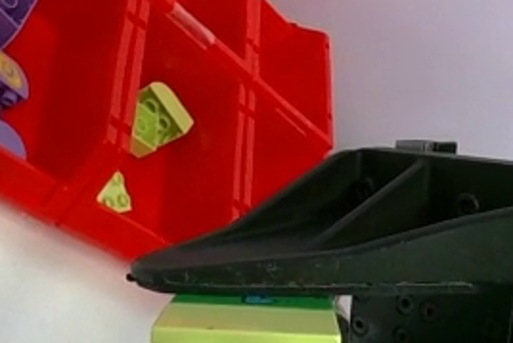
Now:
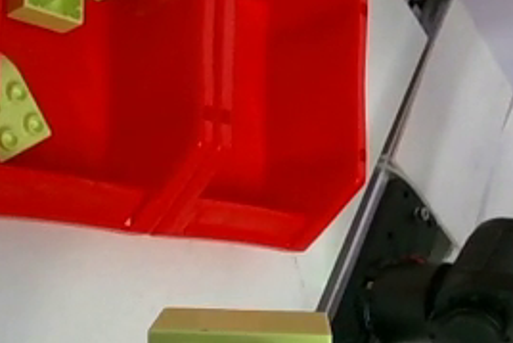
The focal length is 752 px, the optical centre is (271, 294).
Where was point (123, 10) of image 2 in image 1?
[175, 153]
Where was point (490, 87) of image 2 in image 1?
hidden
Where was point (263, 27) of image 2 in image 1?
[254, 191]
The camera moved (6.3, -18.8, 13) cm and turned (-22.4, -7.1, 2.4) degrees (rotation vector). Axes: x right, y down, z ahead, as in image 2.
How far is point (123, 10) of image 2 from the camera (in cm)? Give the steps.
In image 1: (175, 153)
Lens distortion: small
Corrected for the turn = (175, 153) rotated by (22.4, 7.1, -2.4) degrees = (248, -189)
Disparity in y = -189 - 10 = -199 px
Pixels from centre = -189 - 294 = -483 px
Depth = (focal length * move down - pixels from centre * move ahead) / disparity = (752 * (-18.8) - (-483) * 13) / (-199) = (-14137.6 - (-6279)) / (-199) = -7858.6 / (-199) = 39.5 cm
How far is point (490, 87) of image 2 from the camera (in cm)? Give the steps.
In image 1: hidden, so can't triangulate
Estimated depth ~ 69.2 cm
